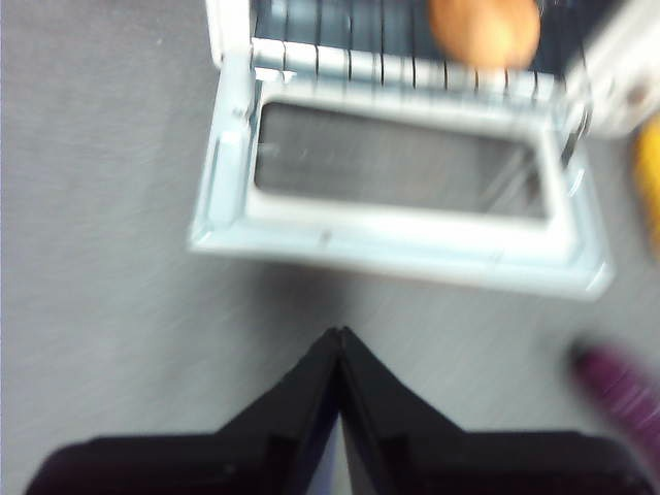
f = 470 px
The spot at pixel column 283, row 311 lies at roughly 33.7 centimeters from the camera.
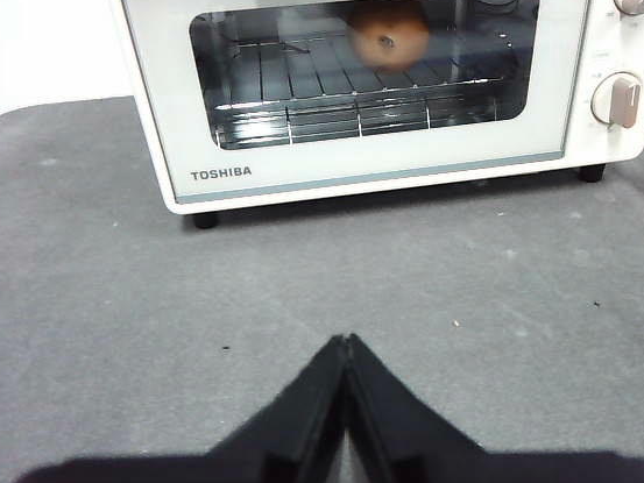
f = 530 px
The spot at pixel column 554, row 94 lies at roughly 36.9 centimeters from the camera.
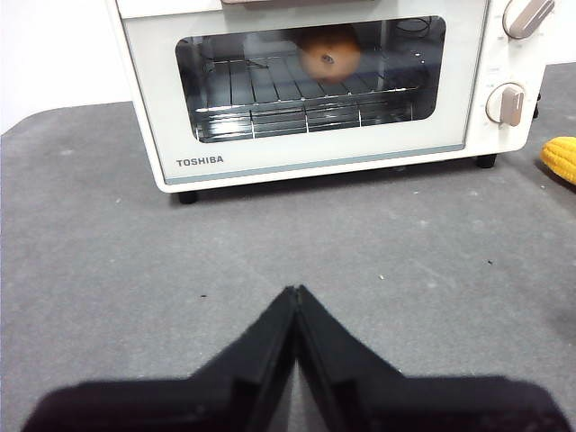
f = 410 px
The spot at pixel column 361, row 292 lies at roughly 29.4 centimeters from the camera.
